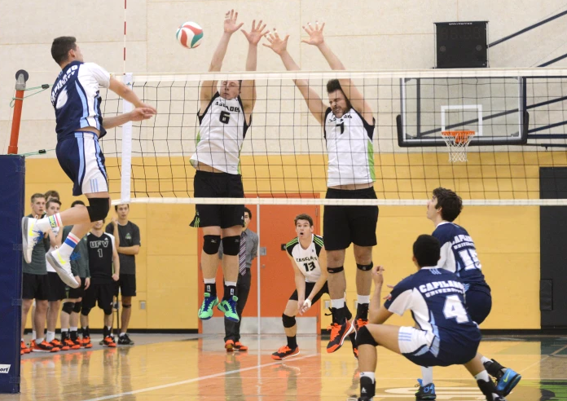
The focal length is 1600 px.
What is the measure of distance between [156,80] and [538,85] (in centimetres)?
1399

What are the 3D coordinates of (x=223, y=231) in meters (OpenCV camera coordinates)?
(-0.60, 0.31, 16.07)

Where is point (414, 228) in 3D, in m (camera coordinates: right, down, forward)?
(2.35, 0.51, 28.75)

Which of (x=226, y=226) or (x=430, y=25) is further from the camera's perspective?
(x=430, y=25)

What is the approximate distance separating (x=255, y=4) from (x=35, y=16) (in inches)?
171

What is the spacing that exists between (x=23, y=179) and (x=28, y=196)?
17.4 metres

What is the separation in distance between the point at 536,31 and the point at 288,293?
650 centimetres

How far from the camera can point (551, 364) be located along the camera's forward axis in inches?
702

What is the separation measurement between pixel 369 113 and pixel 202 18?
1451cm

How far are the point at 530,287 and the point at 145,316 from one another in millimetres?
7178

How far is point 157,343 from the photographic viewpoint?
84.0ft

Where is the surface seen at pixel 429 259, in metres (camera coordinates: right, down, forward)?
(1.00, 0.40, 10.94)

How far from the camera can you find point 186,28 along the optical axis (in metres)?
16.3

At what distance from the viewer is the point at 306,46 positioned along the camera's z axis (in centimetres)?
2958

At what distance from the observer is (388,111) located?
28.7 metres

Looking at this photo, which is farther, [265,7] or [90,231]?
[265,7]

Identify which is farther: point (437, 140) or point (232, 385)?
point (437, 140)

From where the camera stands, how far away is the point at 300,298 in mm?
19233

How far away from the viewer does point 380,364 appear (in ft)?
62.4

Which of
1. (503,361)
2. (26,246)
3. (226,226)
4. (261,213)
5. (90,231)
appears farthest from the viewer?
(261,213)

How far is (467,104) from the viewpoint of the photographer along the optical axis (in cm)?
2742

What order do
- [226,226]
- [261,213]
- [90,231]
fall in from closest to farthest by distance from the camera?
[226,226]
[90,231]
[261,213]

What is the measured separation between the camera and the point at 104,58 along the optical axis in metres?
30.2
